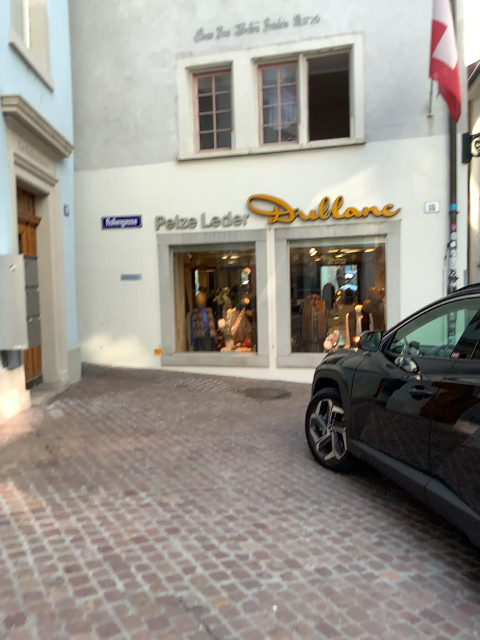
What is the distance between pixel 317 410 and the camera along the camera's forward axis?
478cm

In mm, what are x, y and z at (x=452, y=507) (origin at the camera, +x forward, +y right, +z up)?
(3170, 1266, -1134)

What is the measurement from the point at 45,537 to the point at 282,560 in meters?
1.30

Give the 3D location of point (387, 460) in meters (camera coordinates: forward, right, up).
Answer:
(3.48, 0.96, -0.93)

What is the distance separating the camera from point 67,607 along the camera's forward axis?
2.28m

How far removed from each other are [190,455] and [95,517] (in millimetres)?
1440

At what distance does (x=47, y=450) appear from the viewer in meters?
4.41

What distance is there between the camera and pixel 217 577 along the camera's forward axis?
2.62m

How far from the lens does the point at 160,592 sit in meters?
2.45

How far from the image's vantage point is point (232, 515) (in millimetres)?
3393

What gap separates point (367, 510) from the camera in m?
3.69

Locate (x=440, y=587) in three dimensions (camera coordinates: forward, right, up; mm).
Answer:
(2729, 1026, -1388)

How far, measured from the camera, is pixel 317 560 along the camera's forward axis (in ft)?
9.50

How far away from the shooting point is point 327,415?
4641 millimetres
